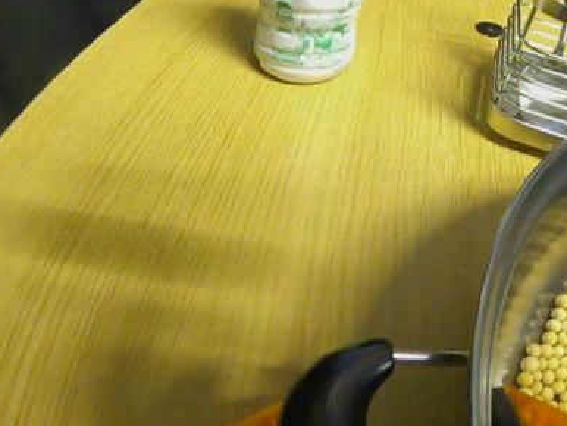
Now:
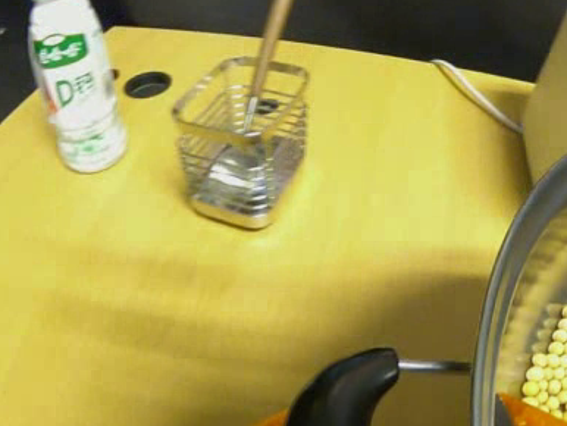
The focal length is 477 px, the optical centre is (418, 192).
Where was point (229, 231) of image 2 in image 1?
hidden
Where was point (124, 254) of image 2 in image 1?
[438, 202]
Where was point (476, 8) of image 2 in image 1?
out of view
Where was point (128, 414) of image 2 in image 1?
out of view
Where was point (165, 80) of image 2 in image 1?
out of view
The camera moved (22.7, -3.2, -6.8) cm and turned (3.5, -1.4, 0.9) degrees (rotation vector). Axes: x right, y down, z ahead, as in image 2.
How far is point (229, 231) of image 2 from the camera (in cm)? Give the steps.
Match in image 1: hidden, so can't triangulate
Depth ≈ 33.6 cm
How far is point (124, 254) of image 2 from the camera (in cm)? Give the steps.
Match in image 1: (438, 202)
Lens distortion: too large to triangulate
Depth ≈ 29.3 cm
